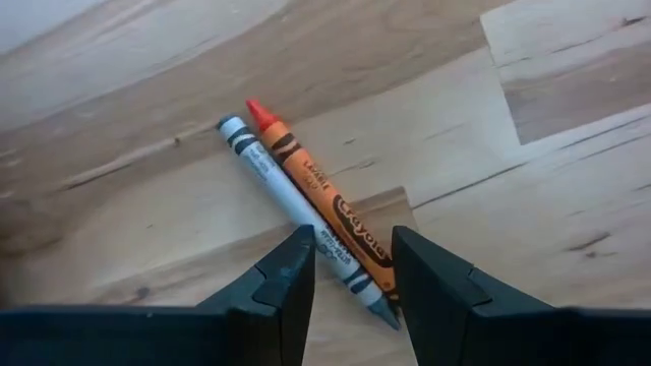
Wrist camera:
<question>Relative to where the hand is now, is the orange Crayola crayon at (x=279, y=140) left or right?</question>
<answer>Left.</answer>
<question>Relative to where the hand is now, is the white crayon at (x=242, y=141) left or right?</question>
<answer>Left.</answer>
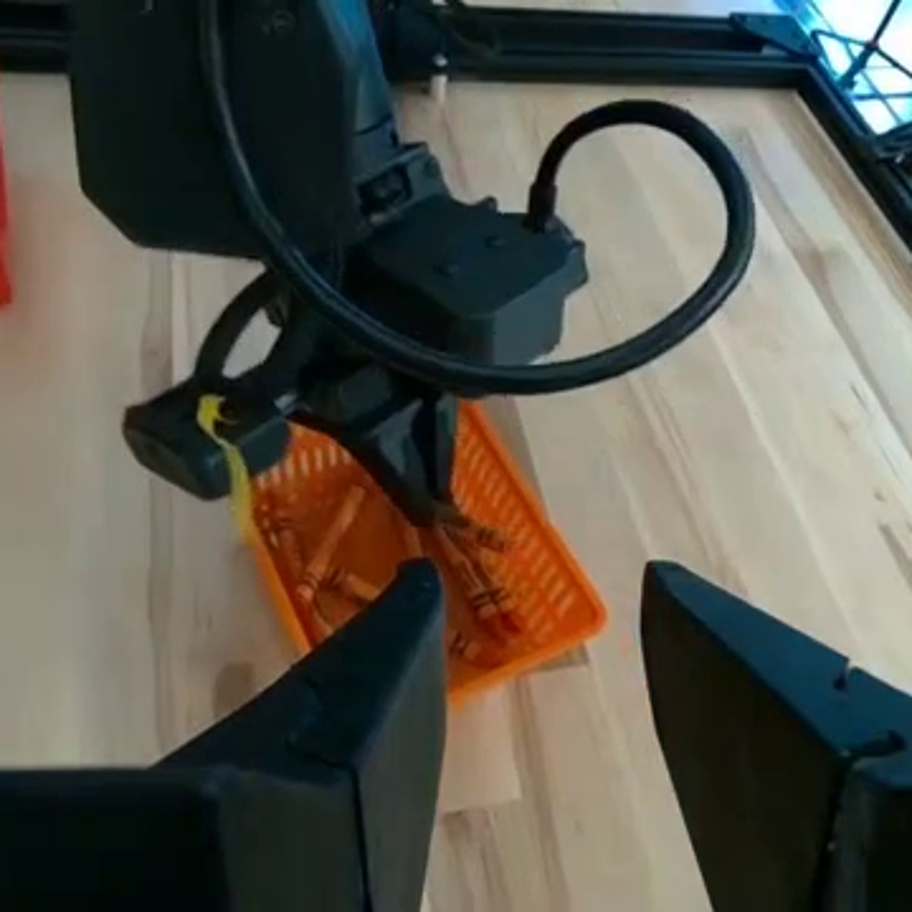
<question>Relative to where the hand is now, is the orange basket at (x=302, y=485) left or right?</question>
<answer>Left.</answer>
